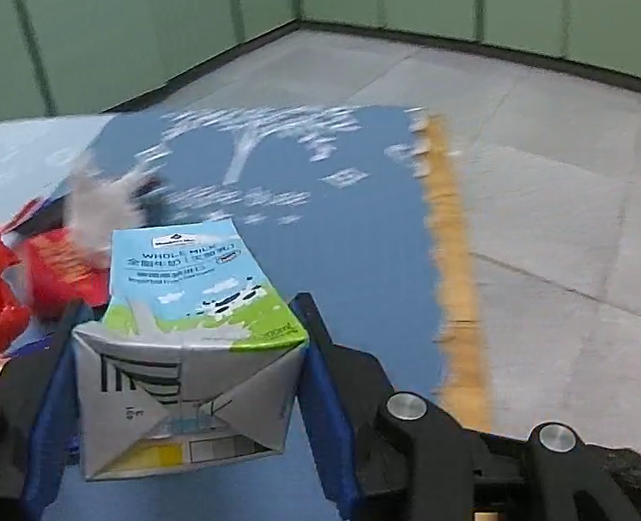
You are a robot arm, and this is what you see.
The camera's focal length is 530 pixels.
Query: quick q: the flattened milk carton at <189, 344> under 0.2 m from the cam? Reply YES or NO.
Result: YES
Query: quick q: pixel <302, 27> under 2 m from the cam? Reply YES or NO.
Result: NO
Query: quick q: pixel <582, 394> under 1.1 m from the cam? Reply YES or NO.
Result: YES
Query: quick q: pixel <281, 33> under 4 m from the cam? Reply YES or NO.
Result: YES
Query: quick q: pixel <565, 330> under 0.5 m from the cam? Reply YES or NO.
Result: NO
